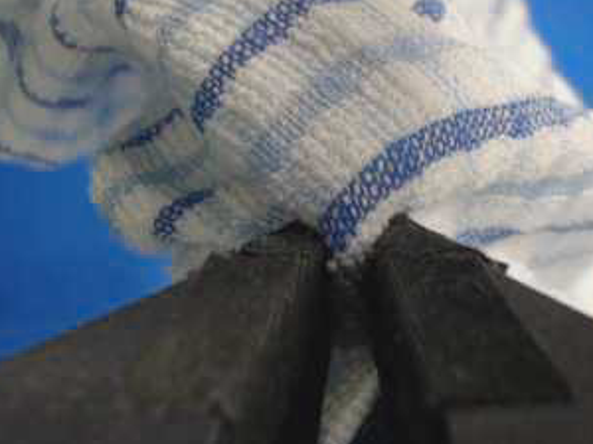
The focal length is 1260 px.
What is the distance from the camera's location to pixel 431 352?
0.347ft

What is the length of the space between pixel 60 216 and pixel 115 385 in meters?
0.602

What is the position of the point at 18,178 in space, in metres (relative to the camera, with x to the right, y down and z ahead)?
(-0.154, -0.024, 0.705)

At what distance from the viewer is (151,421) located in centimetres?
9.0

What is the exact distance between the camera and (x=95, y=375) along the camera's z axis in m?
0.099

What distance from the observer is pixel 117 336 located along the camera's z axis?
0.110 metres

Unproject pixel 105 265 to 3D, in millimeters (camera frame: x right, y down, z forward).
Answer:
(-100, 23, 665)

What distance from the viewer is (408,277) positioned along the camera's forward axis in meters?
0.128

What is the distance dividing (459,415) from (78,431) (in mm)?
27

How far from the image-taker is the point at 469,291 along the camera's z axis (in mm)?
121

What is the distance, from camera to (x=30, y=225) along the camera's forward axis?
2.248 feet

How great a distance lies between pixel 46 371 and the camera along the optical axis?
100 millimetres

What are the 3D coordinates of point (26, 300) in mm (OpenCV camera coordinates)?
(-139, 41, 655)

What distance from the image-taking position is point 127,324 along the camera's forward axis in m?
0.114
